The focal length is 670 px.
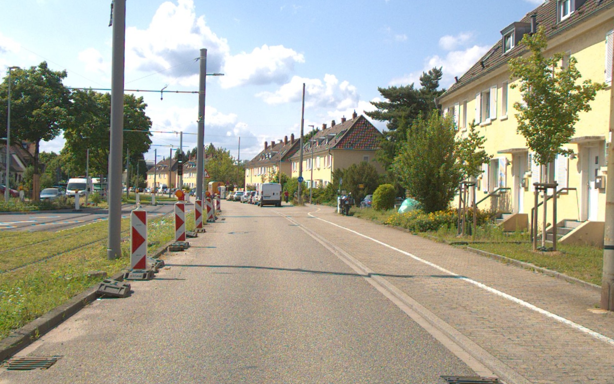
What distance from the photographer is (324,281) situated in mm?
11492

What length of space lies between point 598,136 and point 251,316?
1422 centimetres

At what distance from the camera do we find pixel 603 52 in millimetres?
19160

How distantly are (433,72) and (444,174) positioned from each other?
51.5 metres

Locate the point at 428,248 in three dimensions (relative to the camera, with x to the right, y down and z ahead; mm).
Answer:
(3239, 1438, 17968)

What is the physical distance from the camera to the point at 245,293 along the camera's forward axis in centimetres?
978

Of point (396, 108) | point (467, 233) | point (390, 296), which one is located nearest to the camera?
point (390, 296)

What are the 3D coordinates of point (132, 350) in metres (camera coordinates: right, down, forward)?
(-1.70, 1.46, 6.42)

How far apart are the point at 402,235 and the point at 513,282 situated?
37.5 feet

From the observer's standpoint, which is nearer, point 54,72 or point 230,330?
point 230,330

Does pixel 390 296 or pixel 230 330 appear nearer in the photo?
pixel 230 330

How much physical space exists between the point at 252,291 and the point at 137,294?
1.74 meters

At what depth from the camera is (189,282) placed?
36.5 ft

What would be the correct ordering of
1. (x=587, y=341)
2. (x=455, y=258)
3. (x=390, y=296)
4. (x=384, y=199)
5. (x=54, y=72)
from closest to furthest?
(x=587, y=341)
(x=390, y=296)
(x=455, y=258)
(x=384, y=199)
(x=54, y=72)

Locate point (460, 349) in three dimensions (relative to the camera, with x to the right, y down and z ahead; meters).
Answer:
(1.53, 1.50, 6.70)

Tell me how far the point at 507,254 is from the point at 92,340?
1113cm

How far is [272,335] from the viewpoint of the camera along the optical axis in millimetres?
7020

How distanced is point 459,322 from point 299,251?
923 centimetres

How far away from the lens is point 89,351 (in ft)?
21.1

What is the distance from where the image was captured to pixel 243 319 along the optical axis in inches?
308

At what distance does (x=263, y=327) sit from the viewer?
749 cm

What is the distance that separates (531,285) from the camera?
36.5ft

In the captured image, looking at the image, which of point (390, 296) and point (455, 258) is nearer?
point (390, 296)
